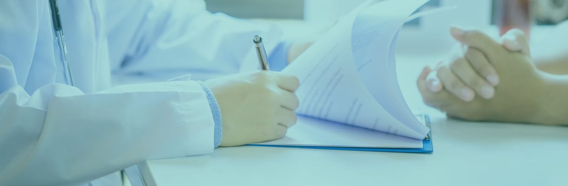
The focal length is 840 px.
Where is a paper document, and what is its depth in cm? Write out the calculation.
Pixel: (340, 136)
Opposite edges: (260, 142), (421, 142)
Apparent span = 421 - 260 = 161 px
Actual span ≈ 20.7 cm
Distance from the camera = focal length * actual span / apparent span = 840 * 20.7 / 161 = 108.0 cm
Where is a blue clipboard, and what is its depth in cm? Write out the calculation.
Pixel: (408, 150)
Opposite edges: (248, 145), (430, 142)
Apparent span = sqrt((430 - 248)^2 + (145 - 142)^2) = 182 px
Actual span ≈ 22.4 cm
Distance from the camera = focal length * actual span / apparent span = 840 * 22.4 / 182 = 103.4 cm
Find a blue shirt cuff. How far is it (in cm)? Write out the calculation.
Pixel: (214, 114)
Opposite edges: (203, 82), (220, 144)
Apparent span = sqrt((220 - 203)^2 + (144 - 82)^2) = 64 px
Actual span ≈ 8.1 cm
Distance from the camera = focal length * actual span / apparent span = 840 * 8.1 / 64 = 106.3 cm
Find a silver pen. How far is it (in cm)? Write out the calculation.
Pixel: (260, 53)
Opposite edges: (256, 34), (266, 69)
Apparent span = sqrt((266 - 256)^2 + (69 - 34)^2) = 36 px
Actual span ≈ 4.8 cm
Distance from the camera = focal length * actual span / apparent span = 840 * 4.8 / 36 = 112.0 cm
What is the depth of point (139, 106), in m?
1.000
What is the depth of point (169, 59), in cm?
159.5
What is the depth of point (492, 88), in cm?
120.6
